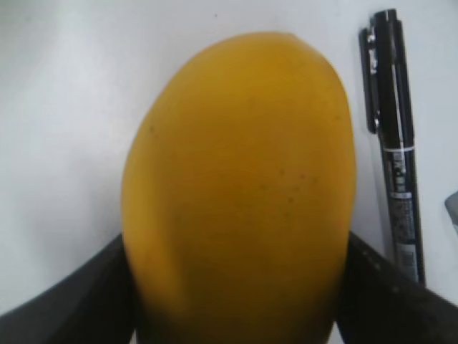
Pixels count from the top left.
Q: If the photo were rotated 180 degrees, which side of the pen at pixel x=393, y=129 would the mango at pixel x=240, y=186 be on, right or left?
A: Right.
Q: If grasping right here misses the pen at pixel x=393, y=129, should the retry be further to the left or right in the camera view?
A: Right.
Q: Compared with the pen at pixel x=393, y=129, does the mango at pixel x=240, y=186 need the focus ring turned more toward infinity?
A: No.
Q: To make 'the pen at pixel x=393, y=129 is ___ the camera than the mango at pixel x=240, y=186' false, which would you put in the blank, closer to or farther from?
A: Closer to.
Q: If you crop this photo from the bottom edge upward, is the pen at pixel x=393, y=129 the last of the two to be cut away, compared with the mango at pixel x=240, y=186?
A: Yes.
